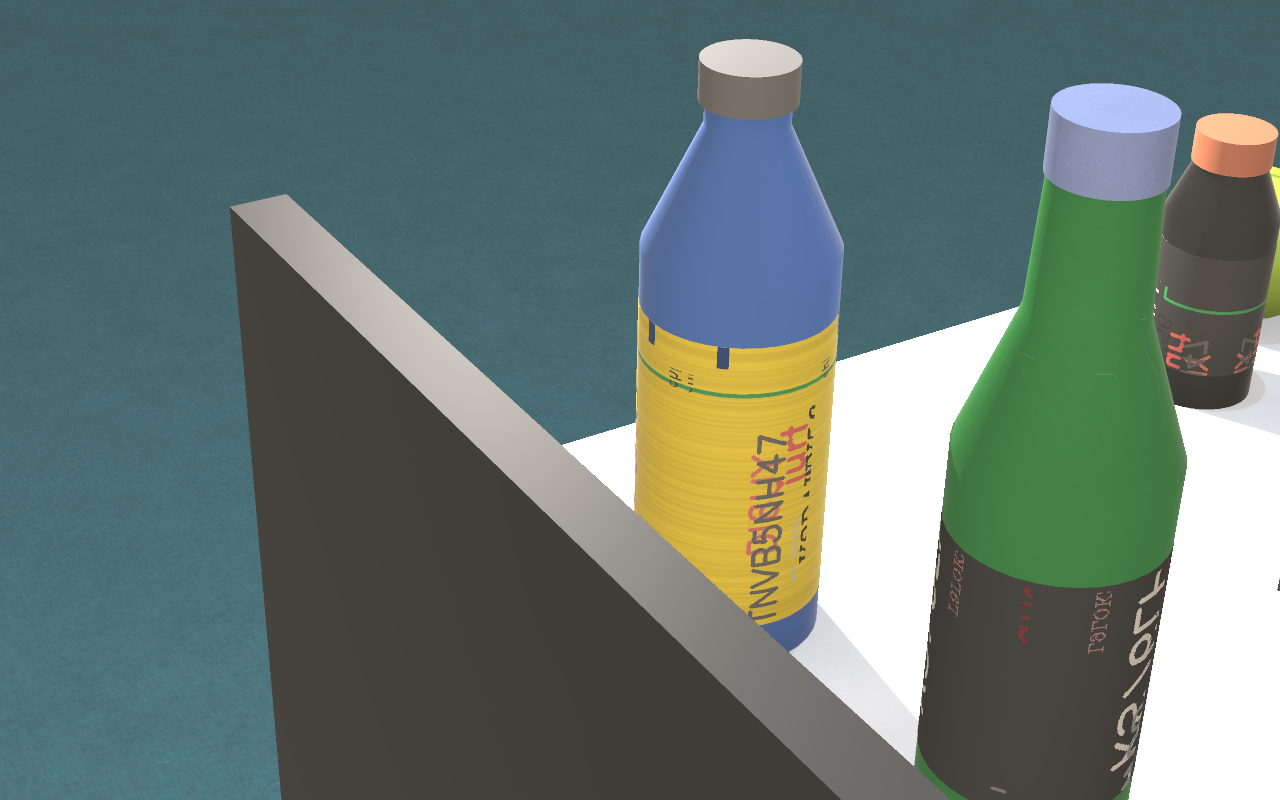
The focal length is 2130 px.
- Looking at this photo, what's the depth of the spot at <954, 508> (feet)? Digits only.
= 1.8
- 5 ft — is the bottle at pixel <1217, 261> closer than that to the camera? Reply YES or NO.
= YES
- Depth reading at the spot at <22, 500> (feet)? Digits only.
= 7.8
